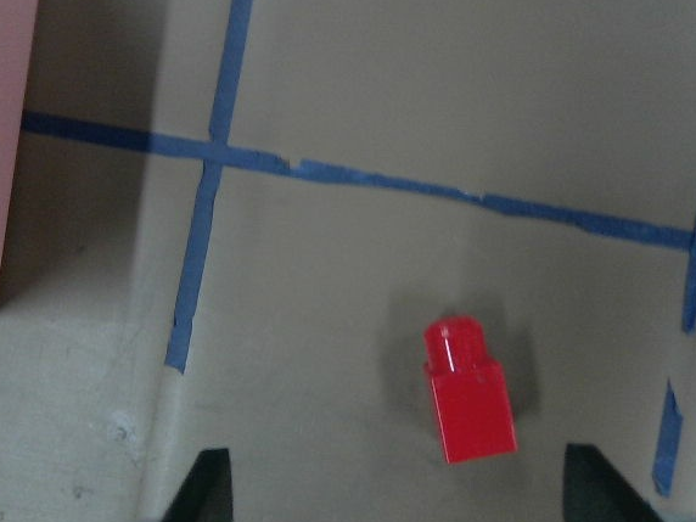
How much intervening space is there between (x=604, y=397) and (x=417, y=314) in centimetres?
9.7

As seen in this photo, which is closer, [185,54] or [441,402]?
[441,402]

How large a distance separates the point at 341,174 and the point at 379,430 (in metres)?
0.123

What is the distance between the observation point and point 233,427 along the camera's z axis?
27.2 cm

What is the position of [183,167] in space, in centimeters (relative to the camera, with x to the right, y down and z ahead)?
(-7.9, -4.5, 26.9)

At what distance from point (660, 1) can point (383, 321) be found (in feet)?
0.657

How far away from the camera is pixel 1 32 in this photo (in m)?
0.239

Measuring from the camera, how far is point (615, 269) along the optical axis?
10.41 inches

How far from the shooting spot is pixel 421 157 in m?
0.266

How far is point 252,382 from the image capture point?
10.67 inches

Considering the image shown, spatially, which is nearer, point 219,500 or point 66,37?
point 219,500

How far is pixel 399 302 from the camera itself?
0.879 feet

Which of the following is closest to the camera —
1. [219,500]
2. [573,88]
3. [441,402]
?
[219,500]

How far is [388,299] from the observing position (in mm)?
268

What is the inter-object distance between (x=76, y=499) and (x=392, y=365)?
0.166 metres

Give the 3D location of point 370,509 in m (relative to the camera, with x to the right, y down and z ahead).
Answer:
(0.011, 0.119, 0.271)

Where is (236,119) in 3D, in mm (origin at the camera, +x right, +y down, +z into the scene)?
(-53, -67, 268)

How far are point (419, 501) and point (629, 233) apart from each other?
0.163 meters

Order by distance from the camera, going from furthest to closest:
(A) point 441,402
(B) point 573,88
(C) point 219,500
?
(B) point 573,88, (A) point 441,402, (C) point 219,500

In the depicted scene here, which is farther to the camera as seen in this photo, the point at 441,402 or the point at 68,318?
the point at 68,318

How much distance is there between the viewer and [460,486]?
269mm

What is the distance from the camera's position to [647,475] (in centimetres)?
26.6
